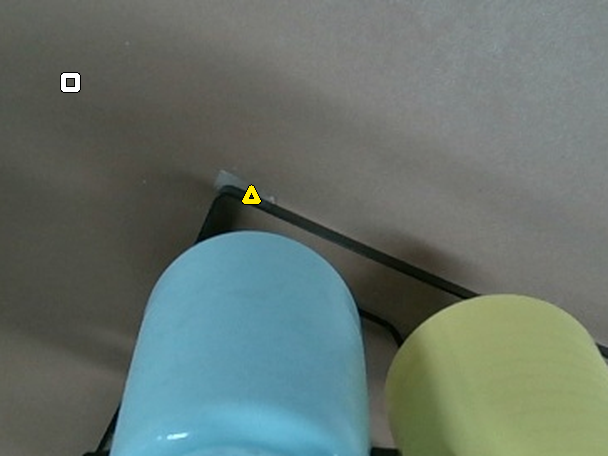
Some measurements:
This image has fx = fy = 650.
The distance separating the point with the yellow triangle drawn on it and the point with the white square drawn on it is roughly 3.5 inches.
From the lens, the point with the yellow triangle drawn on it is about 11.2 inches away.
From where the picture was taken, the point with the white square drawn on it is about 10.7 inches away.
